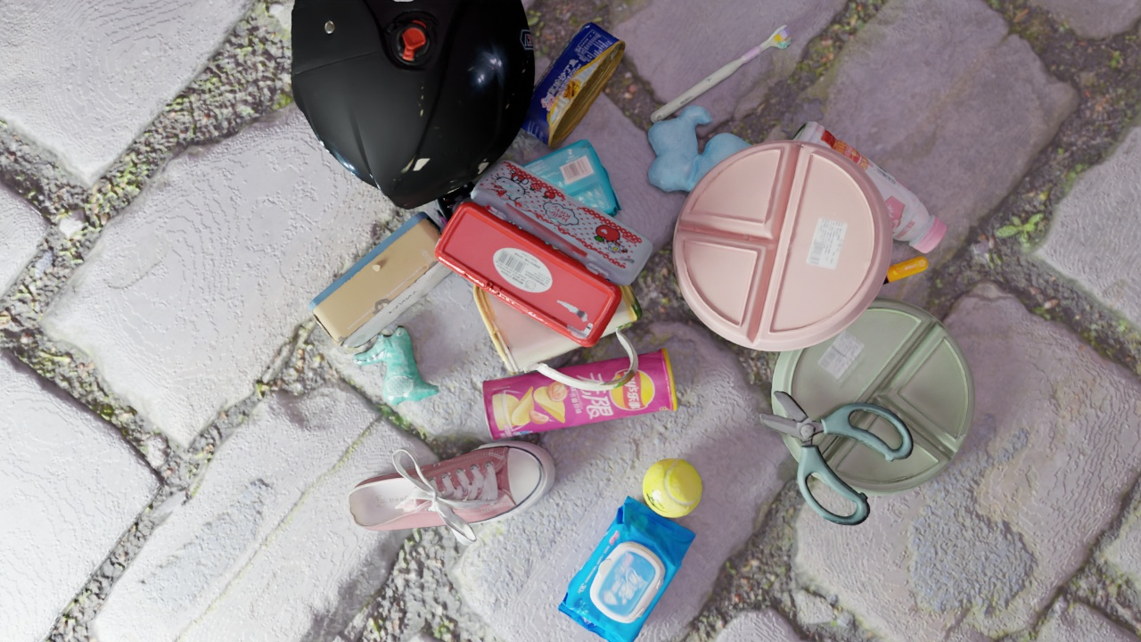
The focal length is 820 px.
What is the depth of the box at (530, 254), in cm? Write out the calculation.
Edges: (455, 208), (622, 303)
Physical span across the line of sight ~ 20.4 cm
Span in the image = sqrt((622 - 455)**2 + (303 - 208)**2) = 192 px
Distance = focal length * physical span / span in the image = 820 * 20.4 / 192 = 87.1 cm
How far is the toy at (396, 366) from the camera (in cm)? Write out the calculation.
Edges: (379, 335), (415, 401)
Physical span across the line of sight ~ 8.8 cm
Span in the image = sqrt((415 - 379)**2 + (401 - 335)**2) = 75 px
Distance = focal length * physical span / span in the image = 820 * 8.8 / 75 = 96.2 cm
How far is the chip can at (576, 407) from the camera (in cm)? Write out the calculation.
Edges: (484, 409), (673, 377)
Physical span across the line of sight ~ 21.5 cm
Span in the image = sqrt((673 - 484)**2 + (409 - 377)**2) = 192 px
Distance = focal length * physical span / span in the image = 820 * 21.5 / 192 = 91.8 cm
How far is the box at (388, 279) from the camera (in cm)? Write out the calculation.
Edges: (323, 329), (439, 230)
Physical span across the line of sight ~ 17.3 cm
Span in the image = sqrt((439 - 323)**2 + (329 - 230)**2) = 153 px
Distance = focal length * physical span / span in the image = 820 * 17.3 / 153 = 92.7 cm
